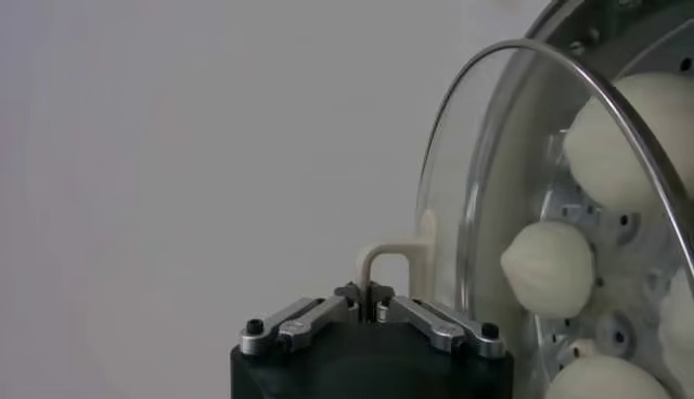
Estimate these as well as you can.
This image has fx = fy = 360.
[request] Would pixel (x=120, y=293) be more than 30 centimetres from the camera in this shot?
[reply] Yes.
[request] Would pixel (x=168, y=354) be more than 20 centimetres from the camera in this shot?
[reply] Yes.
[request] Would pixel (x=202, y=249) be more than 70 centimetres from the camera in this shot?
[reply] No.
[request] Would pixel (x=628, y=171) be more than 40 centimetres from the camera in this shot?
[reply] No.
